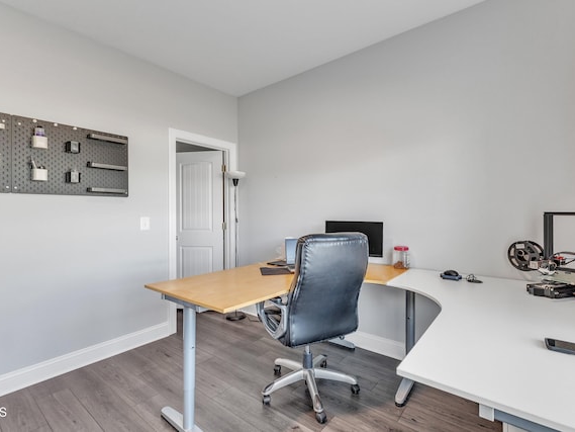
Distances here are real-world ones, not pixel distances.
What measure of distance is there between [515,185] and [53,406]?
3.43 m

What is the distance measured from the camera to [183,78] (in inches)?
124

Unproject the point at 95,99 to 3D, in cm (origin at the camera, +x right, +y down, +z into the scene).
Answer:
(-166, -101, 250)

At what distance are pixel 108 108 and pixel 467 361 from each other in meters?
3.10

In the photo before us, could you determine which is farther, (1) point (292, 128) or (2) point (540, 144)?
(1) point (292, 128)

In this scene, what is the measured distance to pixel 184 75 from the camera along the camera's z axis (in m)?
3.14

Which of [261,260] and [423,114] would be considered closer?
[423,114]

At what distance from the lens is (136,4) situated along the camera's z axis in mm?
2077

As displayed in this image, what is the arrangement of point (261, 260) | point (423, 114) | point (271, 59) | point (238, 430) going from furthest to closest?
point (261, 260) > point (271, 59) > point (423, 114) > point (238, 430)

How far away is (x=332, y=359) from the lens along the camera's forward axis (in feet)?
7.90

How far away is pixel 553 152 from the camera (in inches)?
69.3

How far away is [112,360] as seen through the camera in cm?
248

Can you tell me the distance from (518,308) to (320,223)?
1816 mm

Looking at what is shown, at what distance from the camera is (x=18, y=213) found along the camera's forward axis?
212 cm

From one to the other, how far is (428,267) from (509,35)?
1757mm

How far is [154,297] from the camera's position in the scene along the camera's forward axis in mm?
2890

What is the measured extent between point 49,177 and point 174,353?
69.9 inches

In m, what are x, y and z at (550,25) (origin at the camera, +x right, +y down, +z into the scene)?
(1.70, -1.23, 1.77)

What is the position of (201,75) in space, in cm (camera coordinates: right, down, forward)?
(-94, -154, 314)

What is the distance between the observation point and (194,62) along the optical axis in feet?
9.41

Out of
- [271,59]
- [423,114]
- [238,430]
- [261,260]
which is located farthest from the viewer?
[261,260]

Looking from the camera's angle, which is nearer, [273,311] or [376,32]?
[273,311]

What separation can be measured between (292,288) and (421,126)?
173 cm
